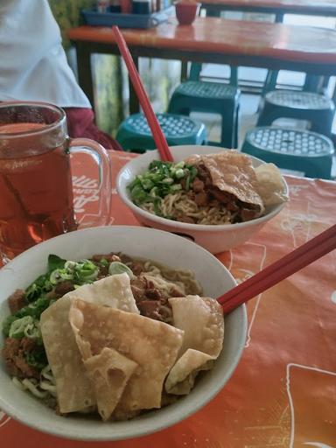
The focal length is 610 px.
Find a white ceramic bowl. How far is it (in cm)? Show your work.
Position in the image: (185, 229)
Opposite edges: (120, 171), (249, 236)
Size in the image = sqrt((249 - 120)**2 + (236 - 171)**2) = 144 px
Actual size ~ 15.0 cm
Distance from the camera = focal length * actual size / size in the image = 610 * 15.0 / 144 = 63.5 cm
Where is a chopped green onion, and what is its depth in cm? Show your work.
Position in the image: (23, 327)
Opposite edges: (9, 333), (35, 323)
Size in the image = sqrt((35 - 9)**2 + (333 - 323)**2) = 28 px
Actual size ~ 2.4 cm
Distance from the camera = focal length * actual size / size in the image = 610 * 2.4 / 28 = 52.3 cm
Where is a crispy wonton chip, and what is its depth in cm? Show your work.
Position in the image: (66, 342)
Opposite edges: (59, 409), (101, 279)
Size in the image = sqrt((101 - 59)**2 + (409 - 279)**2) = 137 px
Actual size ~ 10.9 cm
Distance from the camera = focal length * actual size / size in the image = 610 * 10.9 / 137 = 48.5 cm
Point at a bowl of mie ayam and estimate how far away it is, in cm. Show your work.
Position in the image: (227, 180)
Opposite edges: (118, 191), (286, 198)
Size in the image = sqrt((286 - 118)**2 + (198 - 191)**2) = 168 px
Actual size ~ 18.5 cm
Distance from the camera = focal length * actual size / size in the image = 610 * 18.5 / 168 = 67.2 cm
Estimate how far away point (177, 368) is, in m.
0.483
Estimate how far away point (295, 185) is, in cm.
82.4
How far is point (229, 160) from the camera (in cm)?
69.6
